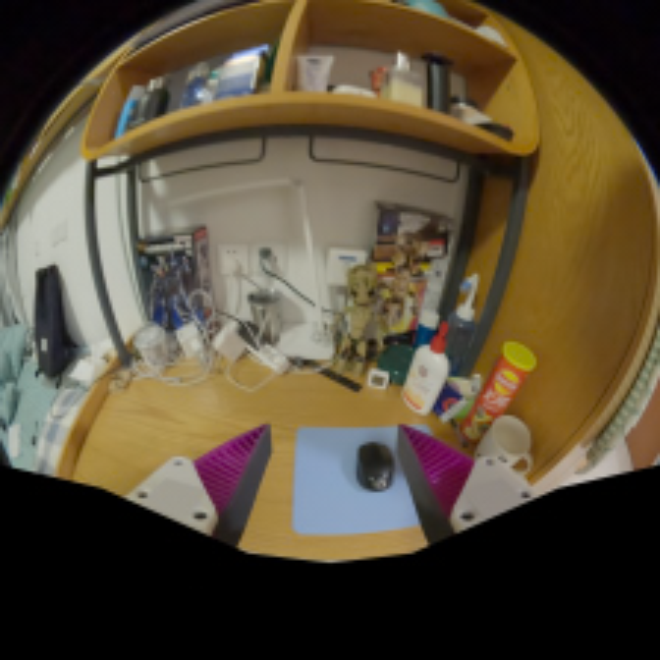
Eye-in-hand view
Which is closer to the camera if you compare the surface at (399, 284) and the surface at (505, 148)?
It's the surface at (505, 148).
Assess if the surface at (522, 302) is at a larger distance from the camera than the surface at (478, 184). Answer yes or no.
no
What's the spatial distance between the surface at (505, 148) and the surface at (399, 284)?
approx 408mm
